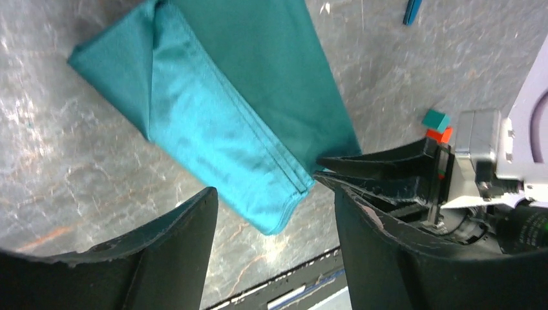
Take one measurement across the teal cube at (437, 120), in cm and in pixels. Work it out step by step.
Real size ≈ 3.4 cm
Edges: (425, 115), (447, 125)
Apparent size = √((447 - 425)² + (125 - 115)²) = 24 px
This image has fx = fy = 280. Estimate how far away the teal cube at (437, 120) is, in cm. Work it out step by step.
Depth = focal length · real size / apparent size = 280 · 3.4 / 24 = 39.7 cm
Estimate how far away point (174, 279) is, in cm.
8.7
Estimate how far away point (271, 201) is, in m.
0.306
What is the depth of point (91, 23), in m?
0.164
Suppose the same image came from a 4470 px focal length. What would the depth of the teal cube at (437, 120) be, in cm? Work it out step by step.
Depth = focal length · real size / apparent size = 4470 · 3.4 / 24 = 633.2 cm
